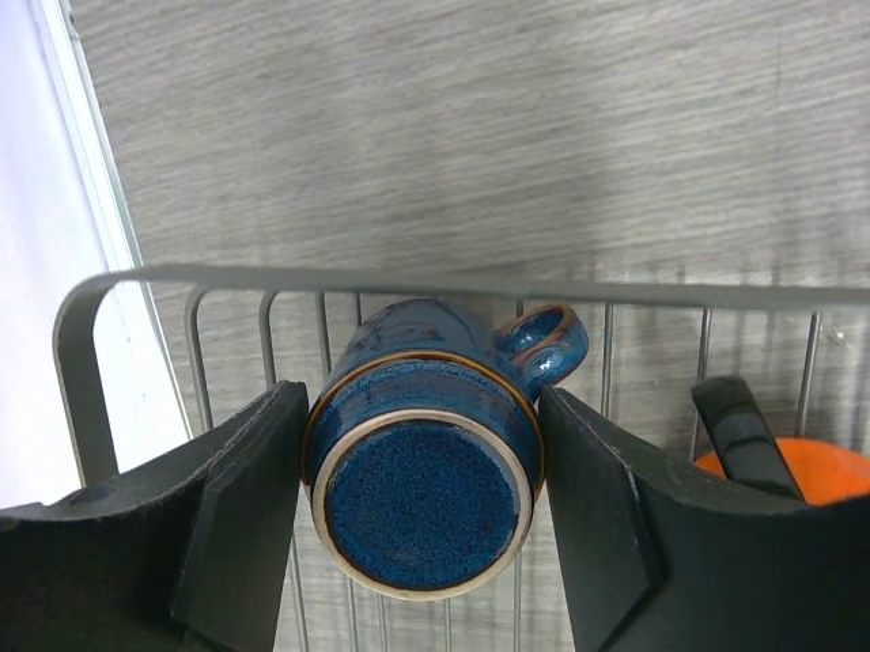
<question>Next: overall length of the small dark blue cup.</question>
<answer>Estimated 81 millimeters.</answer>
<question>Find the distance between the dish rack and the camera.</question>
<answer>Roughly 217 millimeters.</answer>
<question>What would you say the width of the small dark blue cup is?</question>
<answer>56 millimeters wide.</answer>
